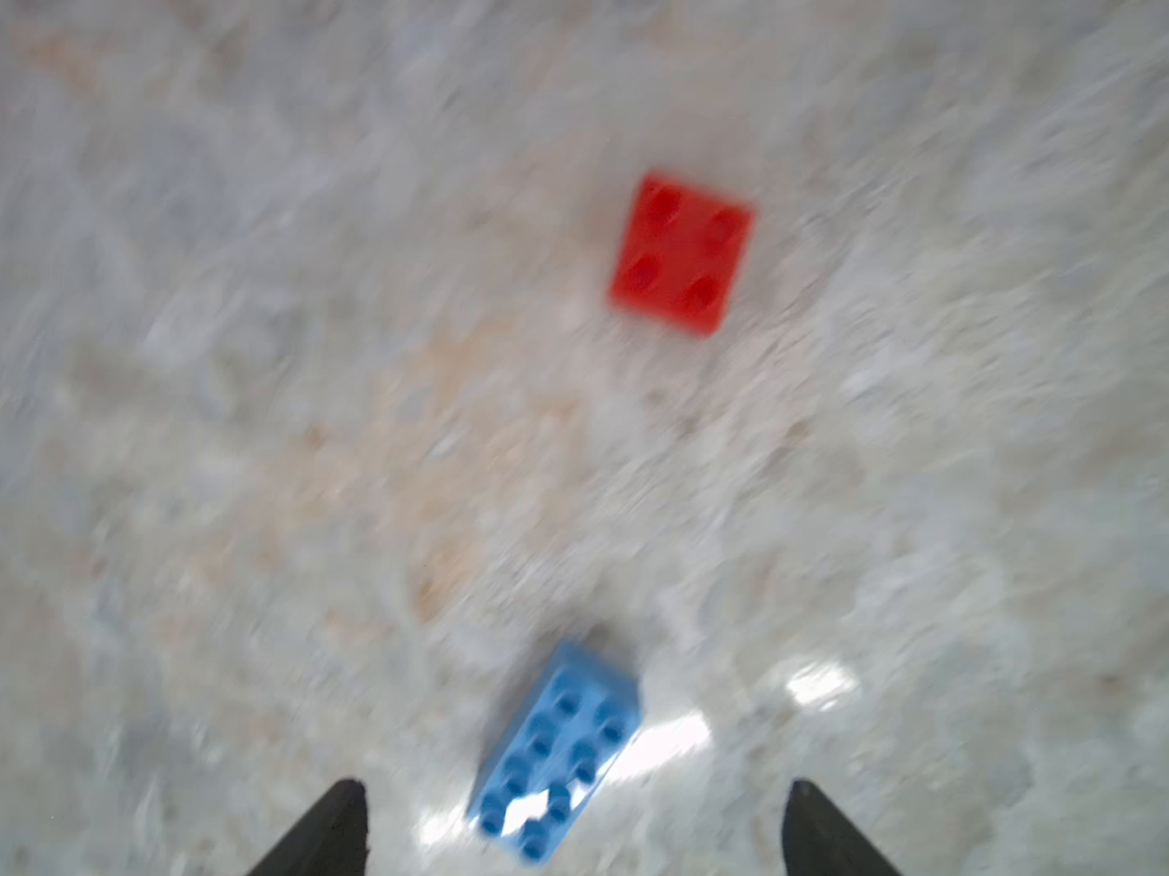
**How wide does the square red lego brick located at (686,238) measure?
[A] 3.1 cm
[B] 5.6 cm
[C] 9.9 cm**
[A]

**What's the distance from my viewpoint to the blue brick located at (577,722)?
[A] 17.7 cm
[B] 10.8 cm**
[A]

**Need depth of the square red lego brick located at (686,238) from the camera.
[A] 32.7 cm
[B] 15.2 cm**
[B]

